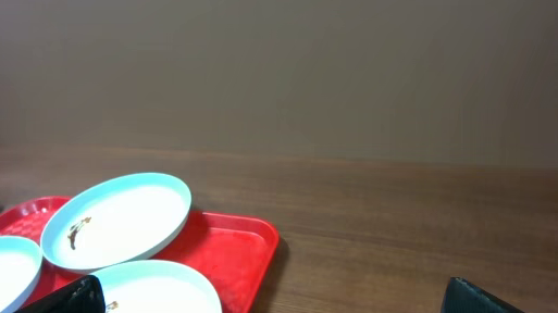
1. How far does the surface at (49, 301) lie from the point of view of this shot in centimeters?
7.3 cm.
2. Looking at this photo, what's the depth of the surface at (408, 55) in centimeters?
53.3 cm.
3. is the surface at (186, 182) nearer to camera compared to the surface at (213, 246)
No.
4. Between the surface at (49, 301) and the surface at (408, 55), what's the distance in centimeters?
55.1 cm.
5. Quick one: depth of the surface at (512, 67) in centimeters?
50.3 cm.
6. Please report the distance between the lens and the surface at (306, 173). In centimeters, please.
57.6 cm.
